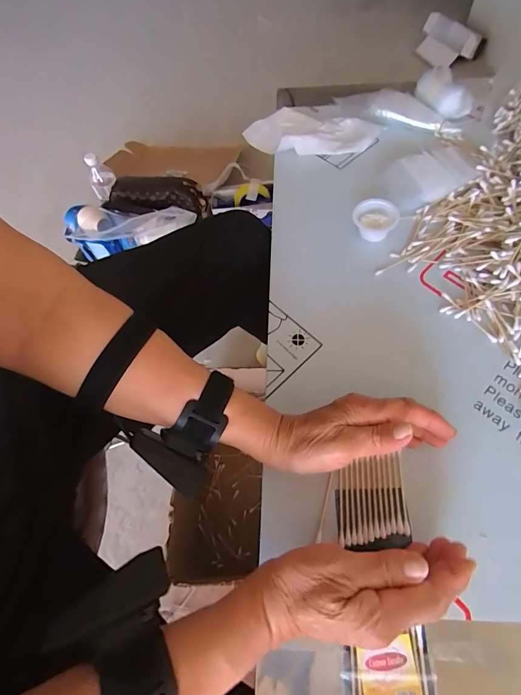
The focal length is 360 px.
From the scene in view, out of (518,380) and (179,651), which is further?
(518,380)

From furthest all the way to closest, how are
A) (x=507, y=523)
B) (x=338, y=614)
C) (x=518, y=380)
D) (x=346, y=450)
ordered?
(x=518, y=380) → (x=507, y=523) → (x=346, y=450) → (x=338, y=614)

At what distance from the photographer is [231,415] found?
289 millimetres

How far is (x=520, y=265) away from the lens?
35.5 cm

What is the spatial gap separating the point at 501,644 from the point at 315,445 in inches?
7.71

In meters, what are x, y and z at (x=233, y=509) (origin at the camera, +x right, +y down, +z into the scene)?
(-0.048, 0.305, 0.728)

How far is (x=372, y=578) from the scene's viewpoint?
0.235m

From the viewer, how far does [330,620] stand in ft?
0.740

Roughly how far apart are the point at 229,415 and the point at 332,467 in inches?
3.40

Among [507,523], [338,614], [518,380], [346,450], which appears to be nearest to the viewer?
[338,614]

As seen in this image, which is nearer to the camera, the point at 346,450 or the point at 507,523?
the point at 346,450

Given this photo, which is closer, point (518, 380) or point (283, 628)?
point (283, 628)

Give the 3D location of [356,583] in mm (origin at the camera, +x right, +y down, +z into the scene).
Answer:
(60, 144, 232)

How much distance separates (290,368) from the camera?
38.3 centimetres

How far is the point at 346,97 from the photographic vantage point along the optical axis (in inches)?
21.99

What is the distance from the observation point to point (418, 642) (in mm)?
274

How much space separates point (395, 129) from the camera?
51.3cm

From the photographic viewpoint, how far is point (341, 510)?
321mm

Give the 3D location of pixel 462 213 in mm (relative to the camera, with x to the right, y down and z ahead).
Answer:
(247, -164, 417)

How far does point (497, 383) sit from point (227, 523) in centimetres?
55.4

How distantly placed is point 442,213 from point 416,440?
28.5cm

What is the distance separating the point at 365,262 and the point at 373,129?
9.30 inches

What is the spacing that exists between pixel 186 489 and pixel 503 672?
26.2 centimetres
